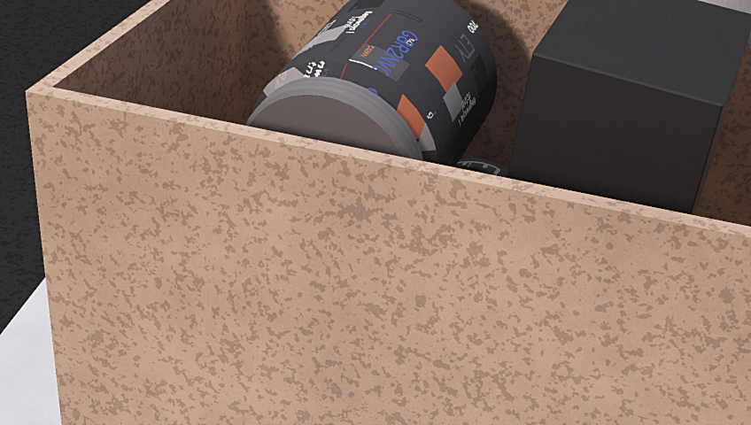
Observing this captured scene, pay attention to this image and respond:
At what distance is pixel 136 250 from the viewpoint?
0.57m

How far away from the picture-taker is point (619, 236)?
48.6 cm

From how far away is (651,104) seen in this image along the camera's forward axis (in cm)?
53.3

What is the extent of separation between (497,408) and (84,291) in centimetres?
18.2

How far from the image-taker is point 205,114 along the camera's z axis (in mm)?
695

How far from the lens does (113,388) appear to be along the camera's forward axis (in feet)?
2.00

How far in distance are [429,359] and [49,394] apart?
0.28 m

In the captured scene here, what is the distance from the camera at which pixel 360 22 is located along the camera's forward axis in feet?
1.99

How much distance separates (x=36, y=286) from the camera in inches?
96.30

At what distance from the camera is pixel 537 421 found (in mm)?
537

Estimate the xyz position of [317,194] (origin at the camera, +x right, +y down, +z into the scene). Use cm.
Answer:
(-2.2, -0.7, 52.3)

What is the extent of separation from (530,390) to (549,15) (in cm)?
21.1

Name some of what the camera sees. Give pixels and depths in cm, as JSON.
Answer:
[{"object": "box", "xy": [630, 99], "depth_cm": 53.5}]

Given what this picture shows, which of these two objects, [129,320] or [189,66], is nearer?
[129,320]

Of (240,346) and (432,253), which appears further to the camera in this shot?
(240,346)

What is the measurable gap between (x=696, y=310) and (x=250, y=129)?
0.18 m

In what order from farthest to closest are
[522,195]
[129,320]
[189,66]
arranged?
[189,66], [129,320], [522,195]

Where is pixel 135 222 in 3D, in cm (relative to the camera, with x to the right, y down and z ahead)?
(-9.6, 0.4, 56.1)
